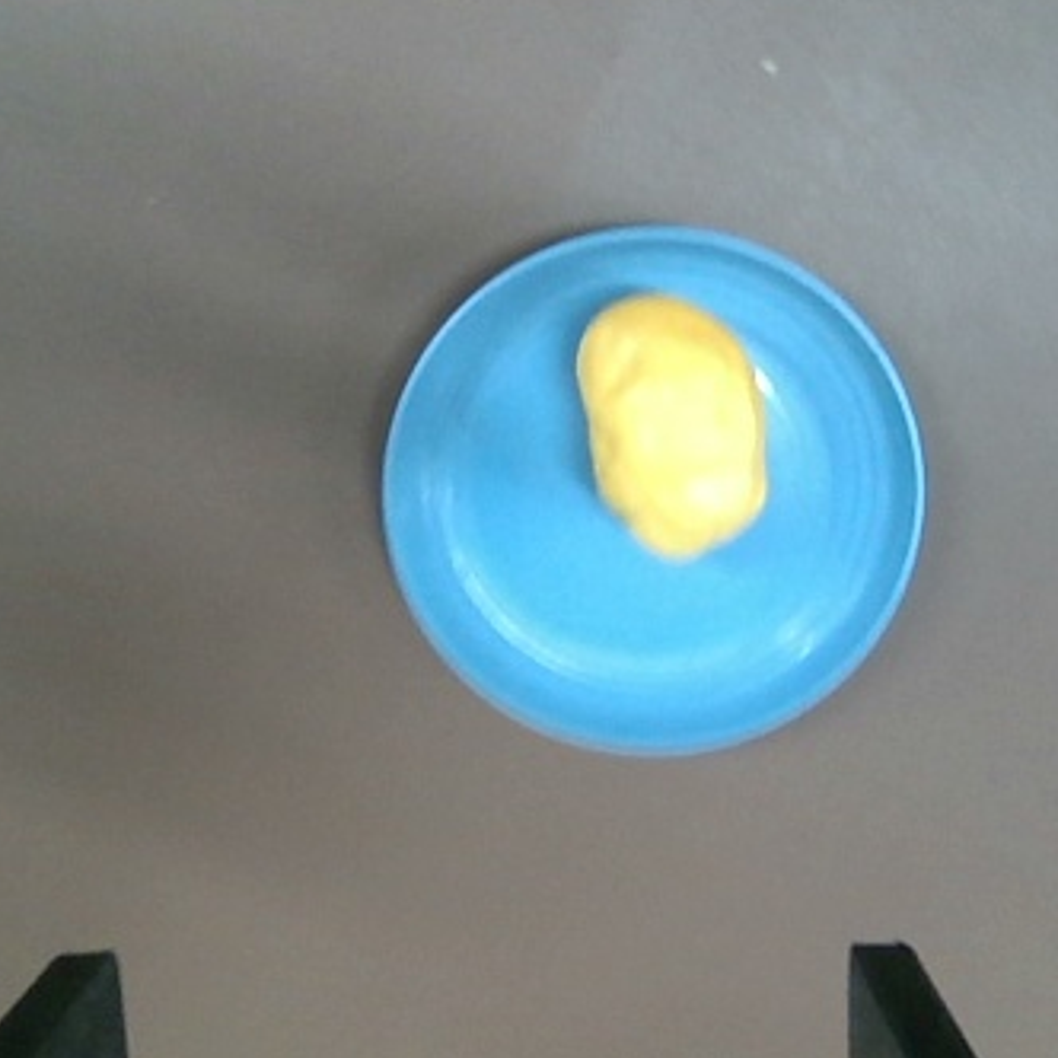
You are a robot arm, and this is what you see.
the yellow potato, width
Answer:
5.9 cm
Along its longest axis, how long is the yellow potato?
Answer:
9.0 cm
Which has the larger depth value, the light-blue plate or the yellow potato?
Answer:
the light-blue plate
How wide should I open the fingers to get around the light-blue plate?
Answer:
19.8 cm
